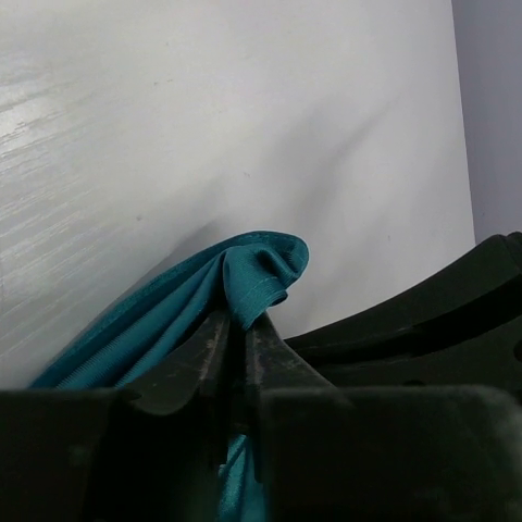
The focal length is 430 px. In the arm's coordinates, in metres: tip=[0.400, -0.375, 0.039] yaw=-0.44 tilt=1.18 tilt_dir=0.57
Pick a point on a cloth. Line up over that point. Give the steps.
Cloth: pixel (248, 271)
Spot straight below the gripper: (189, 309)
Gap right in the image ≈ -0.008 m, after correcting for the viewing angle (in raw pixels, the point is right of the landing spot)
Gap up in the image ≈ 0.015 m
Image right, in the arm's axes = (cos(yaw), sin(yaw)) = (cos(-0.44), sin(-0.44)) = (0.905, -0.426)
Image up, in the arm's axes = (-sin(yaw), cos(yaw)) = (0.426, 0.905)
Move = gap right × image right + gap up × image up = -0.008 × (0.905, -0.426) + 0.015 × (0.426, 0.905) = (-0.001, 0.017) m
Goal = tip + move = (0.400, -0.375) + (-0.001, 0.017) = (0.399, -0.358) m
Distance to move = √((-0.001)² + 0.017²) = 0.017 m
Lined up before the move (within 0.02 m)? 0.017 < 0.02, so yes
